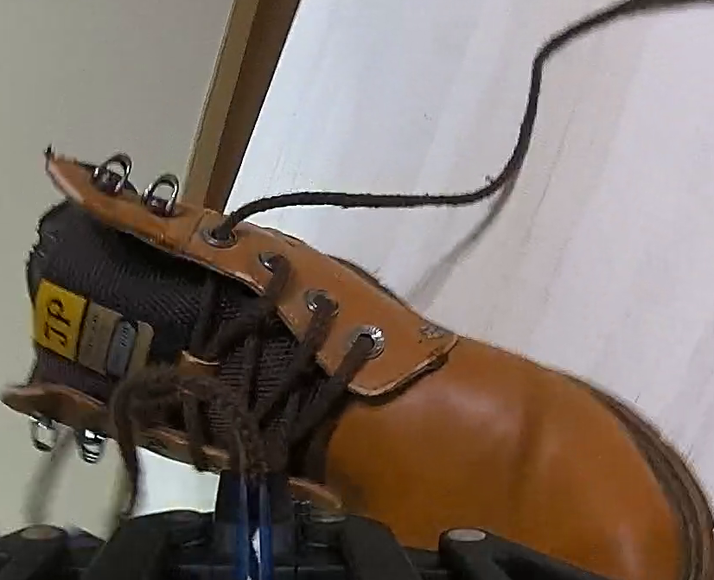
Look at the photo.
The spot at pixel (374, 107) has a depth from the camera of 13.2 in.
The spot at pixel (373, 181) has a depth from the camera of 13.0 in.
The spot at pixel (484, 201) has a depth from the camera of 10.8 in.
